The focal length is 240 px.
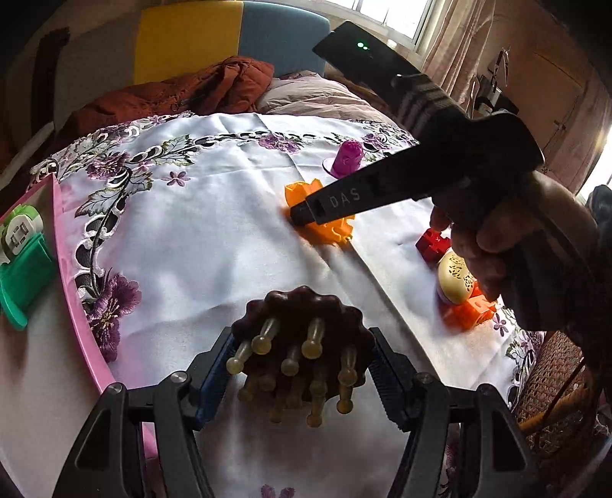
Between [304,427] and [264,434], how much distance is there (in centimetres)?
2.2

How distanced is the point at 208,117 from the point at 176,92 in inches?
11.31

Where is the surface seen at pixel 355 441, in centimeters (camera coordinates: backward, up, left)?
(-10.3, -9.7, -3.0)

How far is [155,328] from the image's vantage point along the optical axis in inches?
4.53

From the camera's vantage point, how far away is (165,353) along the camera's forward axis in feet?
0.358

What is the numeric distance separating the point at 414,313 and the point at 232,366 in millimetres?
144

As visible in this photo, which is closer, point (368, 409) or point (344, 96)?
point (368, 409)

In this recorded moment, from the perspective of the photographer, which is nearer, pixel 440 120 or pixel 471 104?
pixel 440 120

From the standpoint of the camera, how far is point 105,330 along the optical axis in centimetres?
10.7

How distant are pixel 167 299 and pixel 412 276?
0.194m

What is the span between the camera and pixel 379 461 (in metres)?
0.096

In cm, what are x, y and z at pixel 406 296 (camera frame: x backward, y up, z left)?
(-17.7, -2.3, -8.6)

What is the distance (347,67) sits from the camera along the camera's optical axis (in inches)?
3.10

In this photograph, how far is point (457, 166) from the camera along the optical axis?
0.229ft

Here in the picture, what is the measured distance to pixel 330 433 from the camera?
104mm

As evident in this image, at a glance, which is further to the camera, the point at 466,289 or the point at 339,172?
the point at 339,172

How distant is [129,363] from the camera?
0.322 feet

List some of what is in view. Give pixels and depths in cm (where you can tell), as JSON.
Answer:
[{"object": "white embroidered tablecloth", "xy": [199, 238], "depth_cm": 16.3}, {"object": "red block", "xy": [432, 243], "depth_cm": 21.0}, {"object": "pink-rimmed tray", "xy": [64, 271]}, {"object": "cream egg", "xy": [455, 278], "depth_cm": 16.9}, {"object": "orange block", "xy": [469, 312], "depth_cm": 16.2}, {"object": "dark brown round massager", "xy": [302, 318], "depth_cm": 8.8}]
